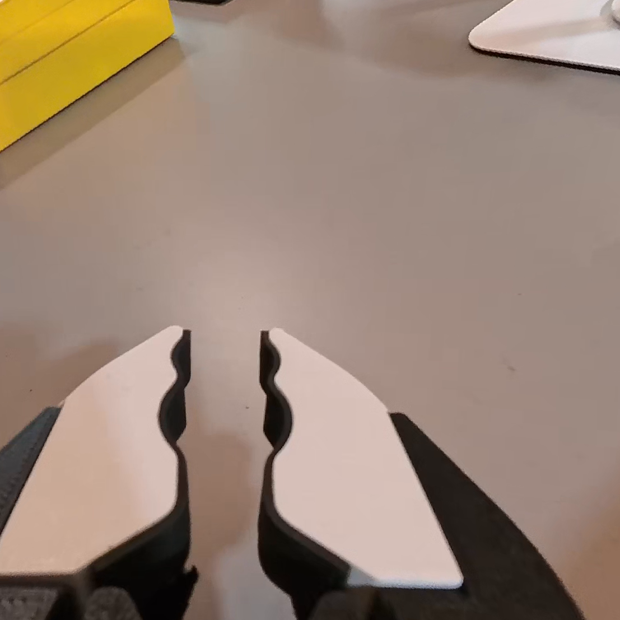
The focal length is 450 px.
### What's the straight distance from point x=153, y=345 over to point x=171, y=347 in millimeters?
Point x=171, y=347 lies at a distance from point x=153, y=345 of about 5 mm.

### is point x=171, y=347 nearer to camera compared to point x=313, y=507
No

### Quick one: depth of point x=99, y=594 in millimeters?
From the viewpoint of this photo, point x=99, y=594 is 53 mm away.

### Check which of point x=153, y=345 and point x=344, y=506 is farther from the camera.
Of point x=153, y=345 and point x=344, y=506, the one sitting further away is point x=153, y=345.

